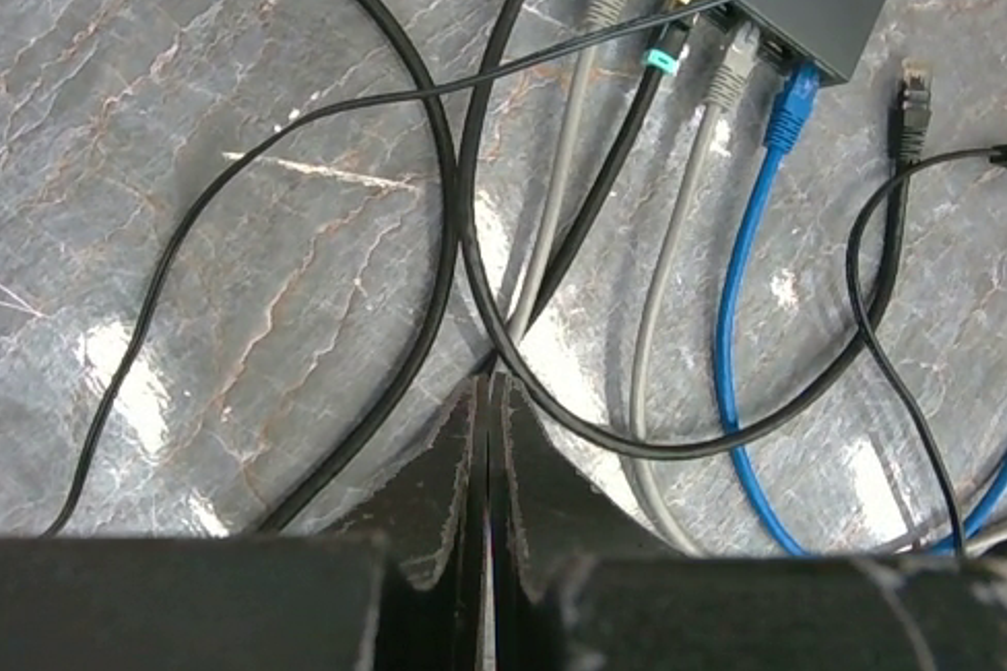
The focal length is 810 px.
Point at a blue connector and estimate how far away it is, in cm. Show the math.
Position in the image: (797, 100)
Edge pixels: (771, 150), (813, 67)
Size in pixels = √((813 - 771)² + (150 - 67)²) = 93 px
Real size ≈ 3.7 cm
Distance from the camera = focal length × real size / size in pixels = 810 × 3.7 / 93 = 32.2 cm
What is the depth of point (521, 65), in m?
0.279
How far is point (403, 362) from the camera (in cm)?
29.1
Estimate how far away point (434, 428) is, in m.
0.297
